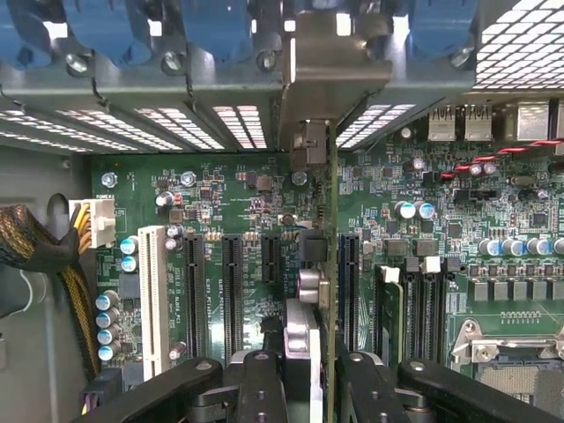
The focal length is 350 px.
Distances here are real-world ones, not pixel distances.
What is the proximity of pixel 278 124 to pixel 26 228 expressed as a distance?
95 millimetres

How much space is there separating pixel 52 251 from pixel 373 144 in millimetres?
150

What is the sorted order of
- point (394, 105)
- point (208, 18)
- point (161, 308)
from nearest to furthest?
point (208, 18) → point (394, 105) → point (161, 308)

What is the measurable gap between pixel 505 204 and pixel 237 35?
0.587 feet

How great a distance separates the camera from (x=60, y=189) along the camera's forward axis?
0.556ft

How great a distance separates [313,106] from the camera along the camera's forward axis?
89 mm

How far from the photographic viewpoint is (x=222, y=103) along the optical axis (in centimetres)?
8.6

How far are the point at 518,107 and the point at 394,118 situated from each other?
0.289 feet

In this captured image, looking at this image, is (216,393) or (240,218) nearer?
(216,393)

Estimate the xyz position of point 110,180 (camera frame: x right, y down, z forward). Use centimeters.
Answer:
(-9.0, -1.9, 18.3)

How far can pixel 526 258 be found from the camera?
18.7cm

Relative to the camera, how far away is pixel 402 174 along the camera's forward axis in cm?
18.5

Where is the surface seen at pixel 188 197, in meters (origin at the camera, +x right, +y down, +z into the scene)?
(-0.050, -0.010, 0.185)

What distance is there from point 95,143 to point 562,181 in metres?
0.233

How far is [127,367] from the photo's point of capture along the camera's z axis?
0.188 m

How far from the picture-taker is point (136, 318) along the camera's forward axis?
0.618 feet

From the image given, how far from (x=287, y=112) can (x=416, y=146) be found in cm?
11.4

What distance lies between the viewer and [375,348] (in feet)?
0.618

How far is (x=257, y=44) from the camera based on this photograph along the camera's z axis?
73 mm

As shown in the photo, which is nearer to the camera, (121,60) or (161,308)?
(121,60)

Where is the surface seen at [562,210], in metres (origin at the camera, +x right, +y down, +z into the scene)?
(0.152, -0.003, 0.186)

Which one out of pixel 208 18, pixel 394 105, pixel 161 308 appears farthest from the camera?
pixel 161 308

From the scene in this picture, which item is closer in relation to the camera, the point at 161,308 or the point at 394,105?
the point at 394,105
